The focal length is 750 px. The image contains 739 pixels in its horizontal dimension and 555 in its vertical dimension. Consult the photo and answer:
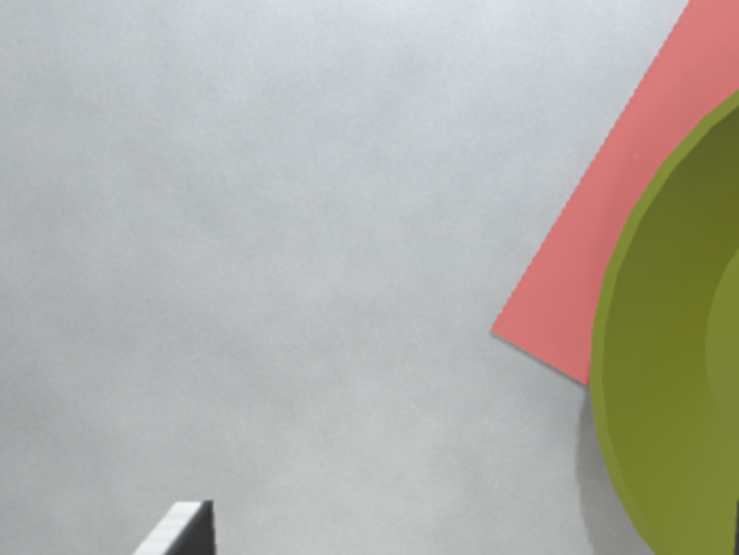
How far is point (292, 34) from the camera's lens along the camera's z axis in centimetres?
18.7

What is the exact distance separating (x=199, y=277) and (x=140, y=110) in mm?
43

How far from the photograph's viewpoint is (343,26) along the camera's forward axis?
18.6cm

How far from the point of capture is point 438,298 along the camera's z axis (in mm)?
194

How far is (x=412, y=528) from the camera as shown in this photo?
205mm

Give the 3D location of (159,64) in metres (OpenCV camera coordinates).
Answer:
(-0.050, -0.052, 0.192)

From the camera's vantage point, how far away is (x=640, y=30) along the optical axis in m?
0.177

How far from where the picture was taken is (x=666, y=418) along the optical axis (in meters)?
0.178

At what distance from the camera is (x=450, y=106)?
18.6 centimetres

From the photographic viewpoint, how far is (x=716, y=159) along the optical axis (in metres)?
0.160

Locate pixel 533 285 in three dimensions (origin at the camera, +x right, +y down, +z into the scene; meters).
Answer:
(0.042, 0.002, 0.189)

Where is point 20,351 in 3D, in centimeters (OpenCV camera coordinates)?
(-8.8, 1.9, 20.9)

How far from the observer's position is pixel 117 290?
203mm
